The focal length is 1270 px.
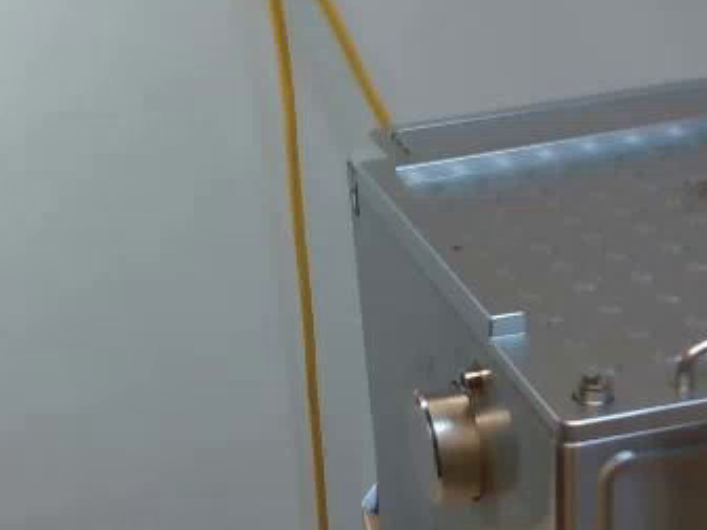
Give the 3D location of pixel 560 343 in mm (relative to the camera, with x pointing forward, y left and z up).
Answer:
(348, -56, -21)

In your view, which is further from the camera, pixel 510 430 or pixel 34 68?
pixel 34 68

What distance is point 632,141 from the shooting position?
511 mm

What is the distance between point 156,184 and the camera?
1153 millimetres

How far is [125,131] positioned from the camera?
44.53 inches

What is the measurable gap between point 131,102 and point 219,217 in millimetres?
133

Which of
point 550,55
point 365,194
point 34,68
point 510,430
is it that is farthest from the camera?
point 550,55

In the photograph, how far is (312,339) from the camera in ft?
4.053

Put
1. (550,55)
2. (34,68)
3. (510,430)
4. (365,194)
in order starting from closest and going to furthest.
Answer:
(510,430), (365,194), (34,68), (550,55)

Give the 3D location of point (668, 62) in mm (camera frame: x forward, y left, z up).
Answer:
(1257, -296, 190)

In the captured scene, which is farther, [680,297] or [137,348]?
[137,348]

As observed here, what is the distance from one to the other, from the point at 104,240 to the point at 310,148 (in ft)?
0.678

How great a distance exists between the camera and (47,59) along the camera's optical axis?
1.094 m

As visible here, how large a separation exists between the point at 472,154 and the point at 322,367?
2.538ft

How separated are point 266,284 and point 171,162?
0.150 m

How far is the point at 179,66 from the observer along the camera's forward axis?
1126mm

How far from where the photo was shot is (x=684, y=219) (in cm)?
42.8

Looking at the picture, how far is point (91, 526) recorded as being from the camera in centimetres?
125.9

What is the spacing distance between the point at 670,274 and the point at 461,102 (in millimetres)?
839

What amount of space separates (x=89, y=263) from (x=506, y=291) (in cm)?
83.7

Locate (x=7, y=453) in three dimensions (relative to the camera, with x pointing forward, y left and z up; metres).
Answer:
(1.207, 0.334, -0.181)

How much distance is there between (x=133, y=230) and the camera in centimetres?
116.1

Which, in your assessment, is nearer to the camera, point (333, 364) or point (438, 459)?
point (438, 459)
